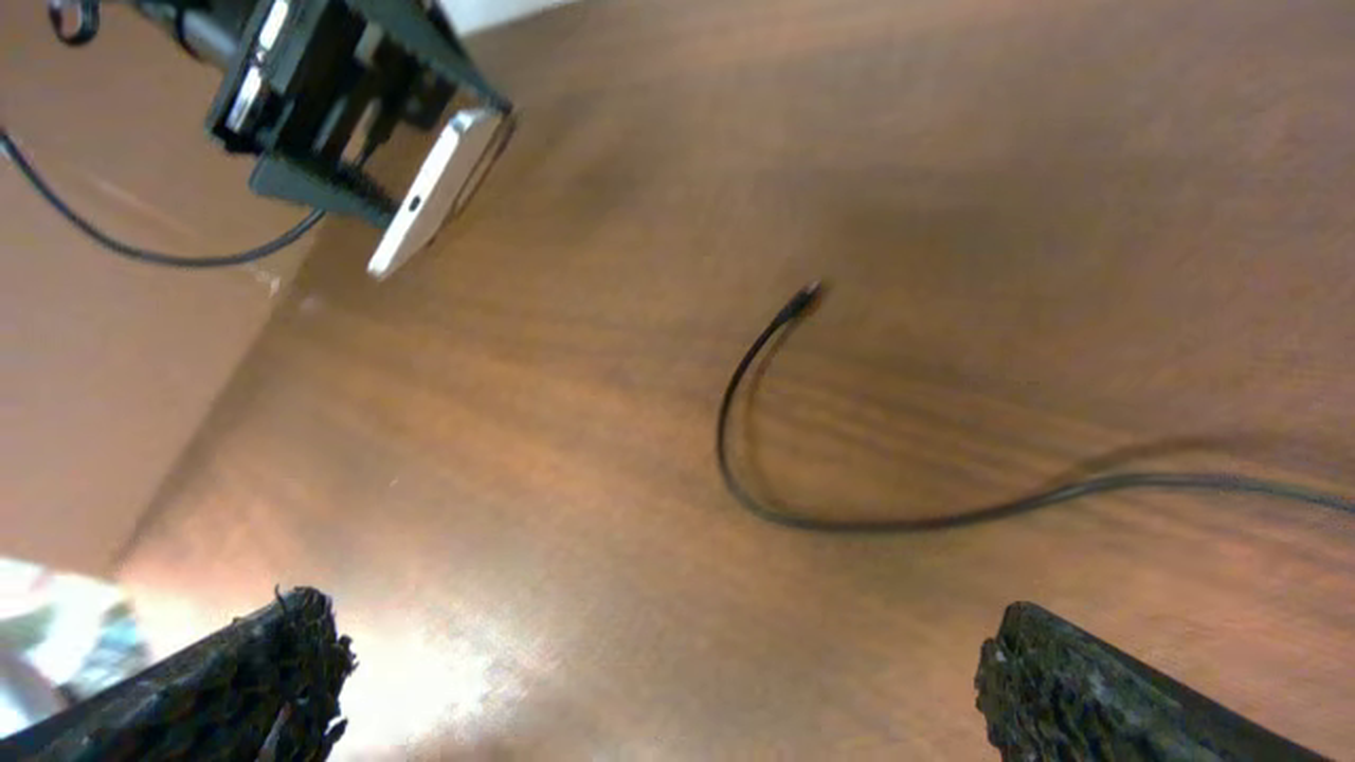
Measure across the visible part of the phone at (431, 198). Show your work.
True span ≈ 8.2 cm
Opposite edges: (377, 278), (492, 110)
Span in pixels = √((492 − 377)² + (278 − 110)²) = 204 px
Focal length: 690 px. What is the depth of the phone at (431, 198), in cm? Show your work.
Distance from the camera = focal length × true span ÷ span in pixels = 690 × 8.2 ÷ 204 = 27.7 cm
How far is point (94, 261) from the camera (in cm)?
75.3
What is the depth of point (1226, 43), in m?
0.311
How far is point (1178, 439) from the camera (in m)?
0.252
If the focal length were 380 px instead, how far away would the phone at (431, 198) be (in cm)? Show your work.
Distance from the camera = focal length × true span ÷ span in pixels = 380 × 8.2 ÷ 204 = 15.3 cm
